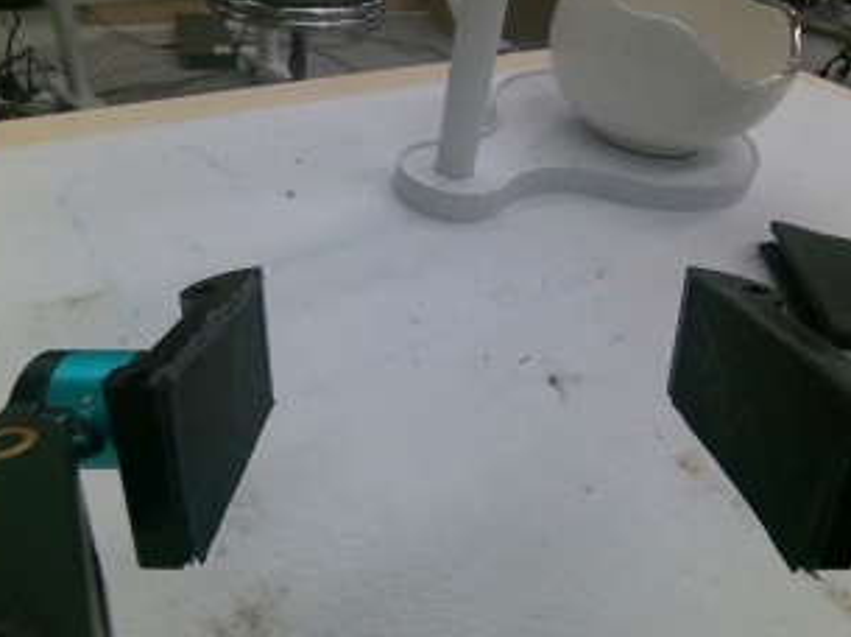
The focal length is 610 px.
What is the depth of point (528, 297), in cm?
25.8
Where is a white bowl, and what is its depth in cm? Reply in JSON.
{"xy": [676, 48], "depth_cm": 28.9}
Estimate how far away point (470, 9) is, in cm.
25.4
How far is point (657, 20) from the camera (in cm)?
28.5
